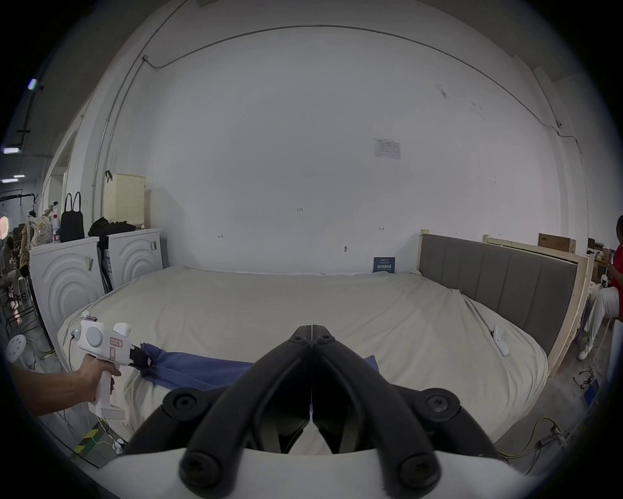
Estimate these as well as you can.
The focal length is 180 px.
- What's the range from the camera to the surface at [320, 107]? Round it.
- About 119 centimeters.
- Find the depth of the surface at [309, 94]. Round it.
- The depth is 117 centimeters.
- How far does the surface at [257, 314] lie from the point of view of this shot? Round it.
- It's roughly 69 centimeters from the lens.
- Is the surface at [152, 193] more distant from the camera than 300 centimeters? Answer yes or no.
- no
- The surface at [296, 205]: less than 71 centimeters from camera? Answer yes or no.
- no
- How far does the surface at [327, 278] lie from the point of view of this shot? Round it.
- Around 117 centimeters.
